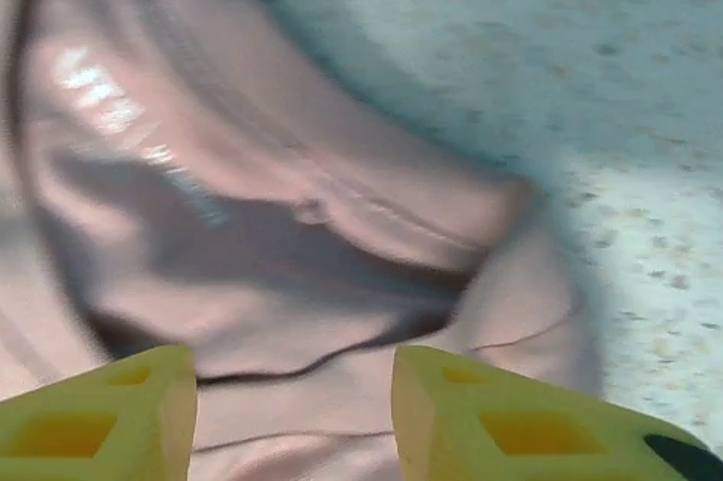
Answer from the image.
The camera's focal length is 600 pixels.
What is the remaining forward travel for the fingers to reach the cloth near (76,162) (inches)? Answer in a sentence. Ignoring sideways offset, the cloth near (76,162) is ahead of the fingertips along the tool axis by 2.3 in.
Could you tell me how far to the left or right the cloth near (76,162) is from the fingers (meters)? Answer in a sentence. Laterally, the cloth near (76,162) lies away from the gripper tips by 0.052 m left.
